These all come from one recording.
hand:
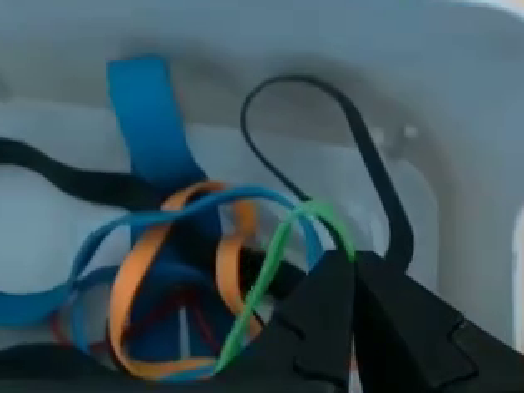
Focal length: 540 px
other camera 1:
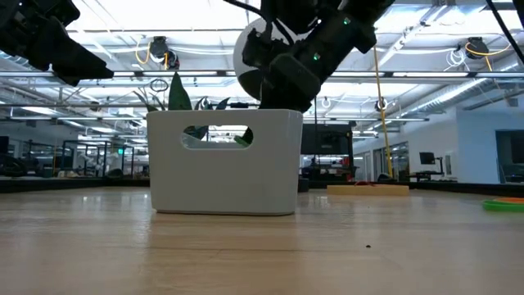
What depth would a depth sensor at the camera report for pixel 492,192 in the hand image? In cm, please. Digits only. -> 15.3
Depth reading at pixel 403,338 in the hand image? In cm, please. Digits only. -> 6.9
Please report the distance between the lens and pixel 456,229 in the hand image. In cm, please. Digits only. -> 17.2
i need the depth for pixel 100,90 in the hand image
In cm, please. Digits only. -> 18.2
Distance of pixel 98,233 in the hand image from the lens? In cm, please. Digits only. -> 16.3
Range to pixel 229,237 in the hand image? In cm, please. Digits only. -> 15.6
